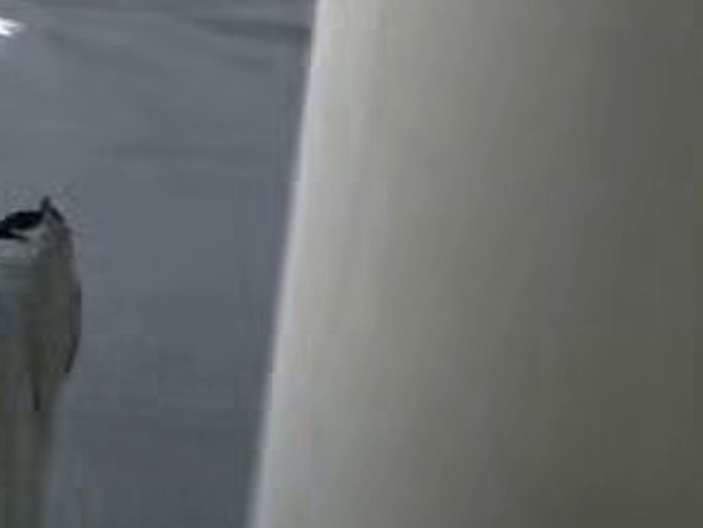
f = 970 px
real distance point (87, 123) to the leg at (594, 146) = 50.3 centimeters
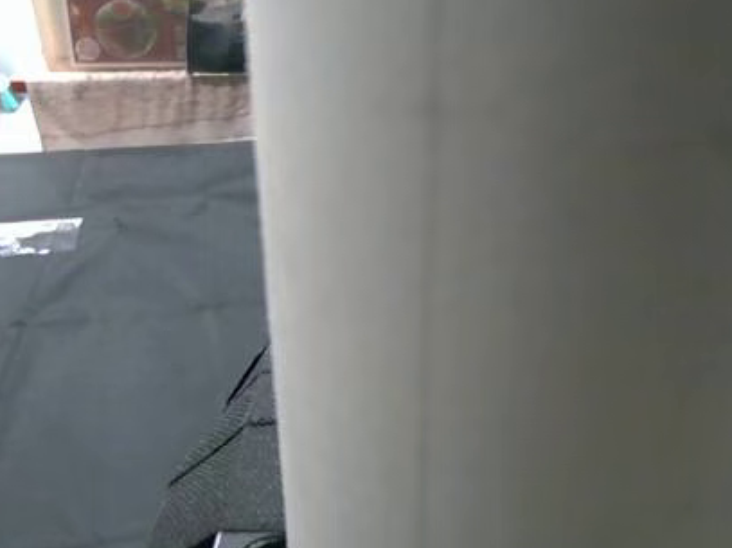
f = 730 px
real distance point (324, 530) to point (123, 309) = 48.5 centimeters
